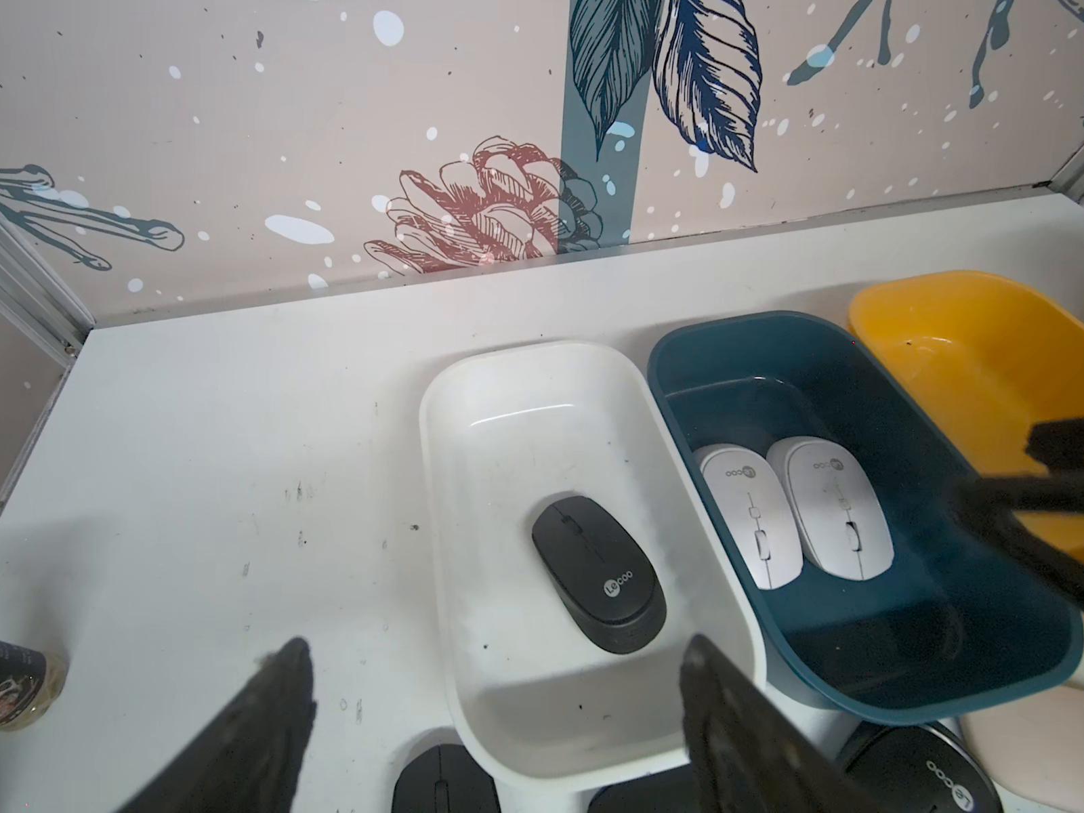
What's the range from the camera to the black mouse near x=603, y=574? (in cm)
28.3 centimetres.
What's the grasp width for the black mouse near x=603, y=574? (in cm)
5.9 centimetres.
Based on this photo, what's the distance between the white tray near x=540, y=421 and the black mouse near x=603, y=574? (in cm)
13.4 centimetres.
